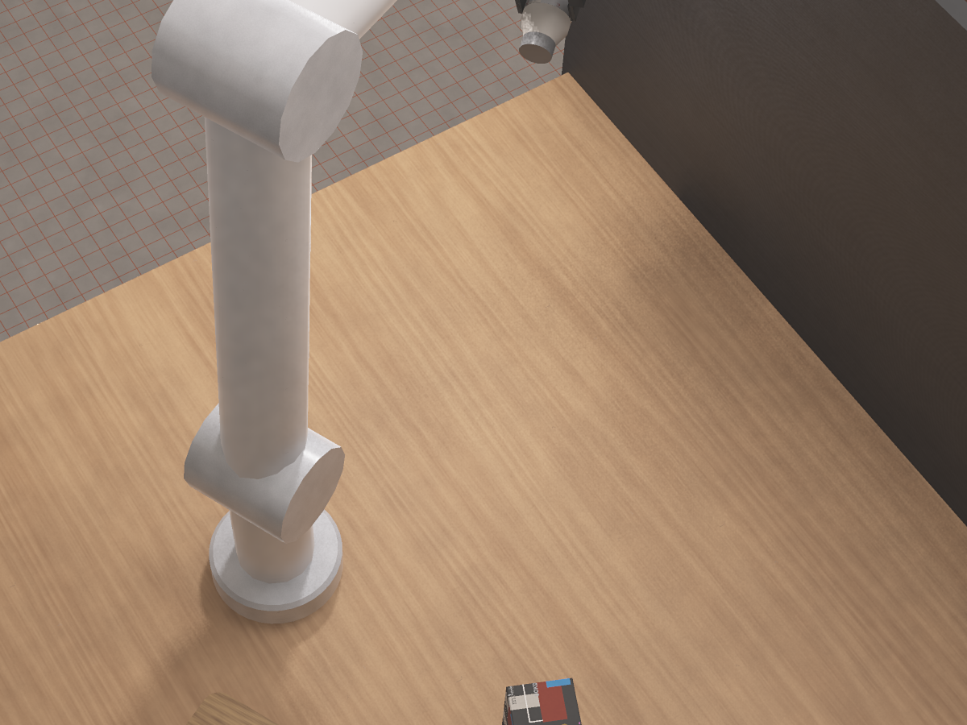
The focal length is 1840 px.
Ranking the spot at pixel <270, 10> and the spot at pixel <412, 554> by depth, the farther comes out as the spot at pixel <412, 554>.
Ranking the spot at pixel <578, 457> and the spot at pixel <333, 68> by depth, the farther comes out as the spot at pixel <578, 457>.
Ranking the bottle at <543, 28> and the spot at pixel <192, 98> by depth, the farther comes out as the bottle at <543, 28>.
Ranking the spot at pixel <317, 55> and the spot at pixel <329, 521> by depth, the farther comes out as the spot at pixel <329, 521>.
